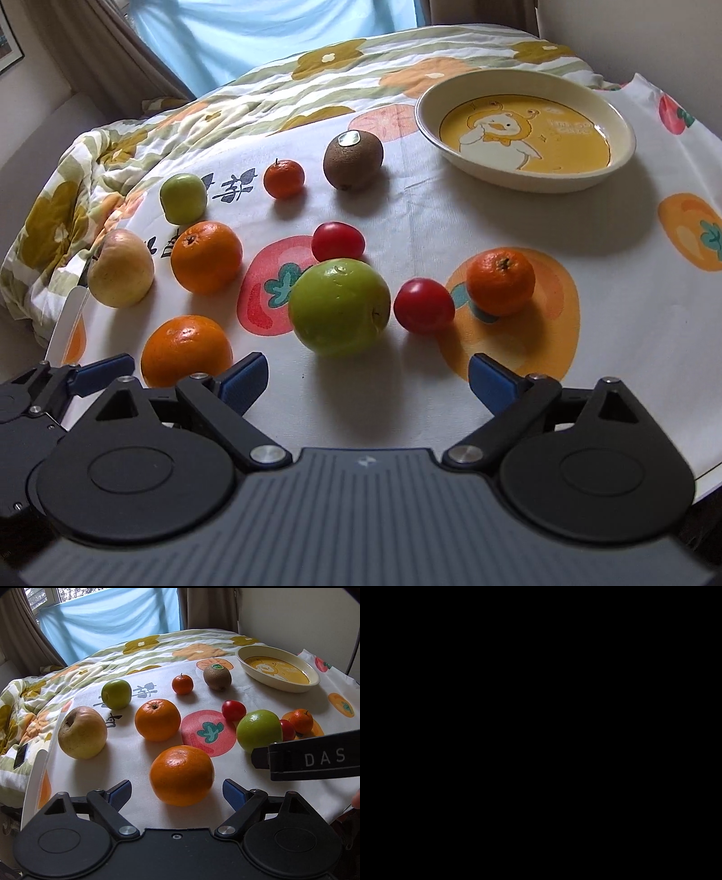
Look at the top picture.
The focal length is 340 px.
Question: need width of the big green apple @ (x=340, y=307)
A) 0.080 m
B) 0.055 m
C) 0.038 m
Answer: B

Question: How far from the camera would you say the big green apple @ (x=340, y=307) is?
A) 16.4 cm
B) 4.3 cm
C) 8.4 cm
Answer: A

